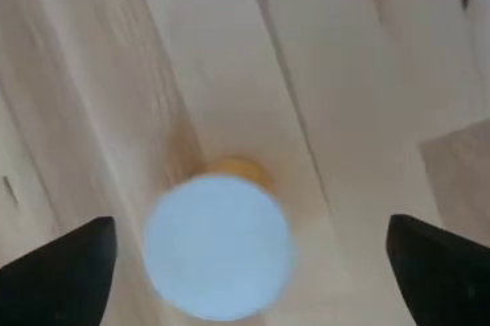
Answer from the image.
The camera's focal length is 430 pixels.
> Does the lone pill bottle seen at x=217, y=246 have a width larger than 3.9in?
No
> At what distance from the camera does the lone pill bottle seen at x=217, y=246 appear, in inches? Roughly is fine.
5in
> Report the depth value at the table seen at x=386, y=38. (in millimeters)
175mm
